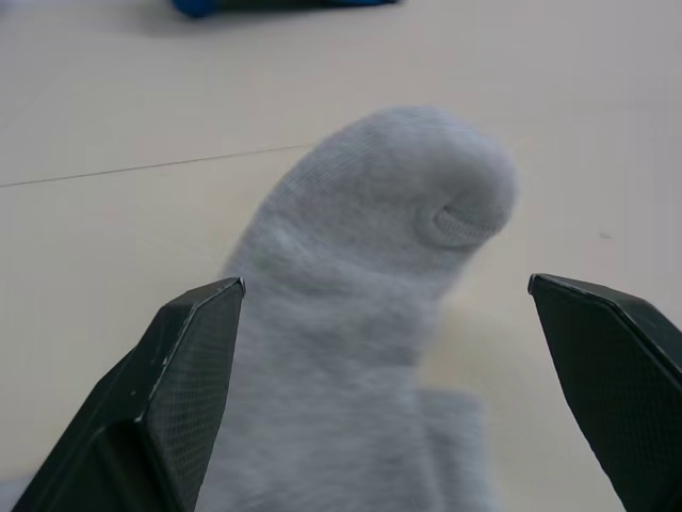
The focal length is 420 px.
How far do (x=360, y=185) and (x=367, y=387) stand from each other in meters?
0.06

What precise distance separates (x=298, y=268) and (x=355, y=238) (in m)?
0.02

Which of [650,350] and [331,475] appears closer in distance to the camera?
[650,350]

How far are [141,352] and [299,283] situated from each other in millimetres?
68

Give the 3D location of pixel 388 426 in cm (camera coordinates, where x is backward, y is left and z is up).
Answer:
(-11.4, -1.3, -4.7)

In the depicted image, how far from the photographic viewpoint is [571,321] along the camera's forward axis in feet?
0.28

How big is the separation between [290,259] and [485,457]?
7.7 cm

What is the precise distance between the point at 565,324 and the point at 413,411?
0.163 ft

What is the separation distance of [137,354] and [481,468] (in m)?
0.09

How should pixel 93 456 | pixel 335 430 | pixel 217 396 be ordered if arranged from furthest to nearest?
pixel 335 430 → pixel 217 396 → pixel 93 456

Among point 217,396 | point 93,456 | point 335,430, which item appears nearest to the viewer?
point 93,456

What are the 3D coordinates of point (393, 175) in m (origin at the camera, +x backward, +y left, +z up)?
(-0.136, -0.018, 0.026)

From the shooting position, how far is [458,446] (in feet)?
0.36

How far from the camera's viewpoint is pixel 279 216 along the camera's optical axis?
13.3 cm

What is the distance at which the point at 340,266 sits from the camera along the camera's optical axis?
128mm

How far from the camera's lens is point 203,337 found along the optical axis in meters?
0.07

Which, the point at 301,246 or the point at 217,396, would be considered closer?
the point at 217,396

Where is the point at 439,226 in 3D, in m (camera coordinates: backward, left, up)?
(-0.137, -0.033, 0.009)

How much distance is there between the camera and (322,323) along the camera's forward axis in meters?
0.12

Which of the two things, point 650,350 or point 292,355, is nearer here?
point 650,350

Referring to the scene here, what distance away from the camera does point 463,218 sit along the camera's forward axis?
0.14 m

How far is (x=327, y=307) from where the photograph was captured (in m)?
0.12

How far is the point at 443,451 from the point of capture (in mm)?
111
